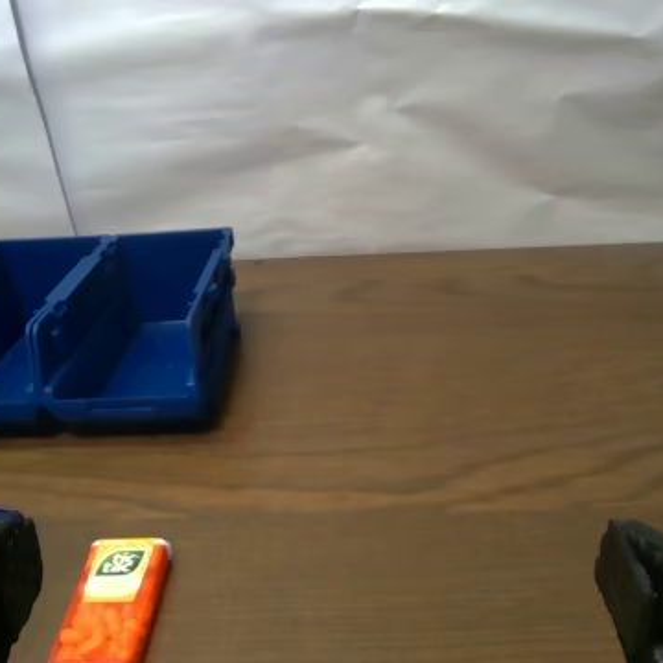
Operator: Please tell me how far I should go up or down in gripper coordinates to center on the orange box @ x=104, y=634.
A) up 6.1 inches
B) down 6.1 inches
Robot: B
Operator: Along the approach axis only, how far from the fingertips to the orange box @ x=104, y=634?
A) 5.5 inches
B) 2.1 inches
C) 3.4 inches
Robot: C
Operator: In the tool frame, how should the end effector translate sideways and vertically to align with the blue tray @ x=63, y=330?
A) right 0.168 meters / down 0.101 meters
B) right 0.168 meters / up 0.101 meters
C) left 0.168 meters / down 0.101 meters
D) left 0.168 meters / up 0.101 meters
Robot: C
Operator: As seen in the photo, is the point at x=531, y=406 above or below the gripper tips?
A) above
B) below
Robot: A
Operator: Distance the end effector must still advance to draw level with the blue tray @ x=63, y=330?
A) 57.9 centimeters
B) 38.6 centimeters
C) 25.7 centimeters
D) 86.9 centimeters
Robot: C
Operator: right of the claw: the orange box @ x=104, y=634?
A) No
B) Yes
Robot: A
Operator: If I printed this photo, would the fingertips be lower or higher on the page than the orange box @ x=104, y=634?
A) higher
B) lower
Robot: A
